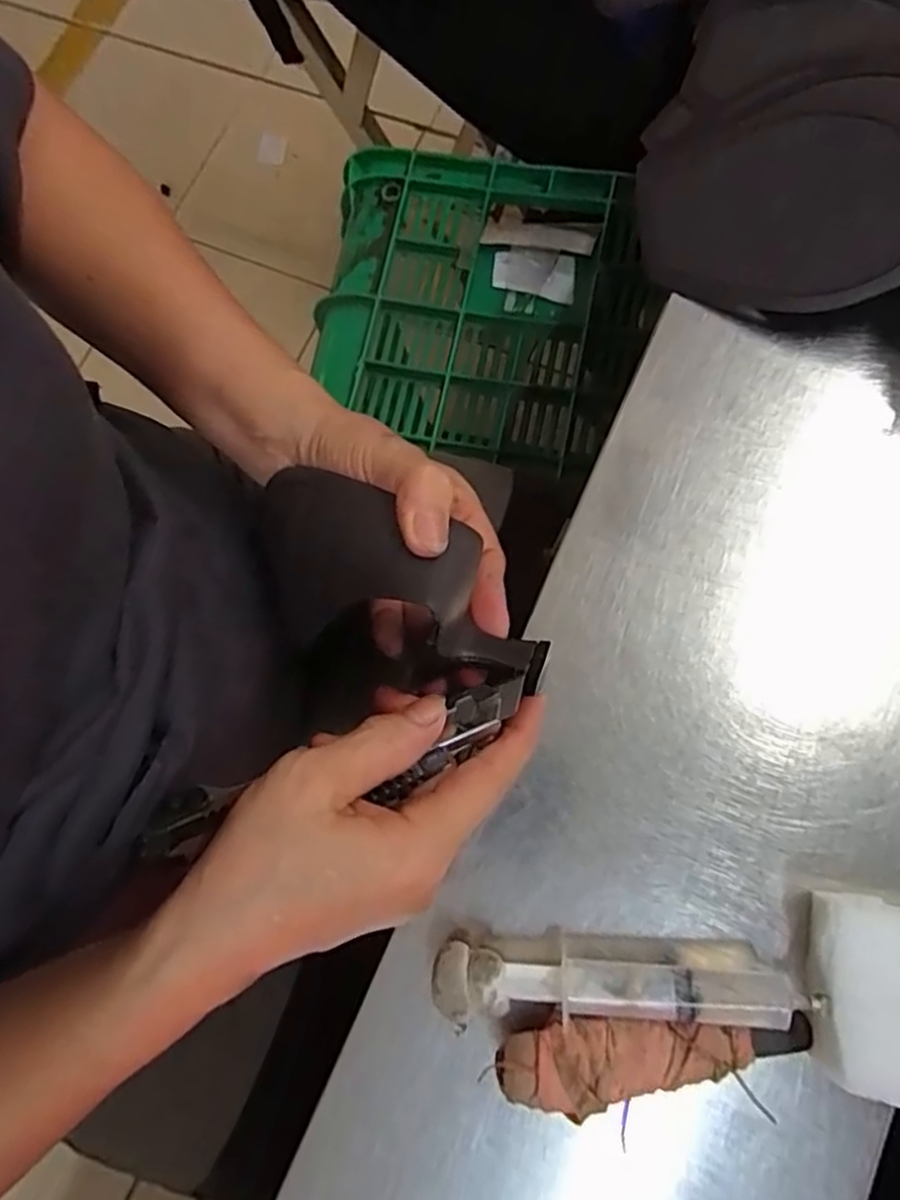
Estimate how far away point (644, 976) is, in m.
0.244
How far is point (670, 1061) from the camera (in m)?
0.239
